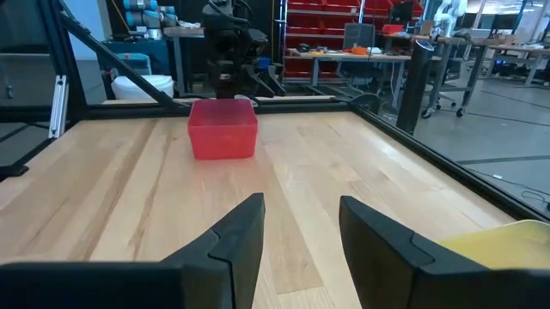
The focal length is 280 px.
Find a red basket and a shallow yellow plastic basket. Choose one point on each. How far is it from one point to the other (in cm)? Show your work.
Red basket: pixel (228, 137), depth ≈ 49.5 cm
Shallow yellow plastic basket: pixel (510, 245), depth ≈ 27.2 cm
Gap across the image ≈ 34.0 cm
Depth gap = 49.5 - 27.2 = 22.3 cm
Total distance = √(gap across the image² + depth gap²) = √(34.0² + 22.3²) = 40.7 cm
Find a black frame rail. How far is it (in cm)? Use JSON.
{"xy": [60, 24], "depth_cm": 58.4}
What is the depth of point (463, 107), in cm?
392.6
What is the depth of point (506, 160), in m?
2.693
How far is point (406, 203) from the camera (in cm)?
41.0
